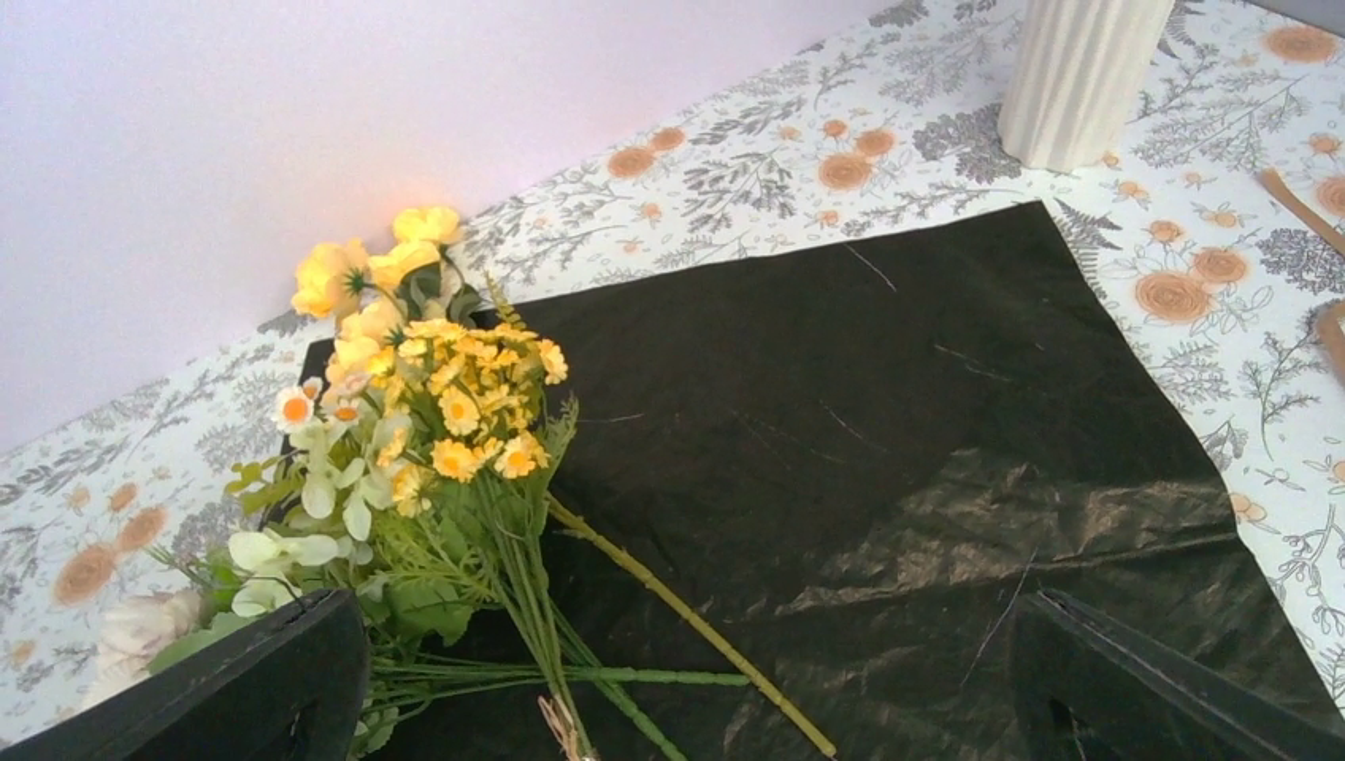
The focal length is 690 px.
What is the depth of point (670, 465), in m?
0.419
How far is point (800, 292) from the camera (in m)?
0.477
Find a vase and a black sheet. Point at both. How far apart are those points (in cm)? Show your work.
Vase: at (1090, 38), depth ≈ 41.9 cm
Black sheet: at (884, 427), depth ≈ 40.5 cm
Offset in the image plane ≈ 27.3 cm
Depth offset = 41.9 − 40.5 = 1.4 cm
Straight-line distance = √(offset in the image plane² + depth offset²) = √(27.3² + 1.4²) = 27.3 cm
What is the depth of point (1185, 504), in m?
0.341
